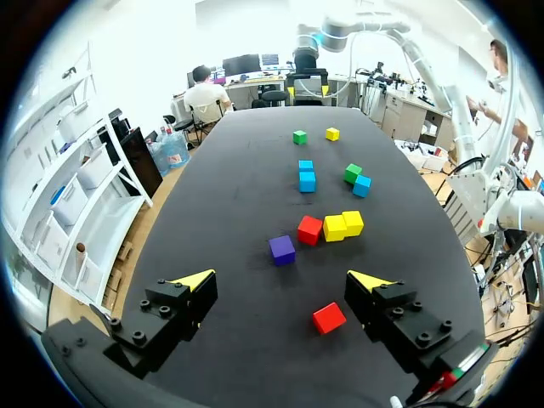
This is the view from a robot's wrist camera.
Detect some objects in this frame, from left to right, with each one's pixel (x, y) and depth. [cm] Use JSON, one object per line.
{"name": "computer monitor", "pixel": [246, 63], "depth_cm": 211.4}
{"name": "computer monitor", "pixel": [269, 59], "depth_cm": 211.5}
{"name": "black office chair", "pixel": [273, 98], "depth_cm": 184.2}
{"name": "purple cube", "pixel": [282, 249], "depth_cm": 24.5}
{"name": "green cube", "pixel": [299, 137], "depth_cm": 48.7}
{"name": "blue cube", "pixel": [304, 165], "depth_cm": 37.7}
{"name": "blue cube", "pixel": [307, 179], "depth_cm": 34.4}
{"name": "red cube", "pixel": [308, 230], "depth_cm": 26.3}
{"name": "red cube", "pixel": [331, 317], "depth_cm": 17.6}
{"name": "yellow cube", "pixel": [332, 134], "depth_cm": 49.9}
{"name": "yellow cube", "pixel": [334, 226], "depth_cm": 26.5}
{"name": "green cube", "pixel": [352, 171], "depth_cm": 35.7}
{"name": "yellow cube", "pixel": [354, 221], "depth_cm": 26.9}
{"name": "blue cube", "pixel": [362, 184], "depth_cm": 32.7}

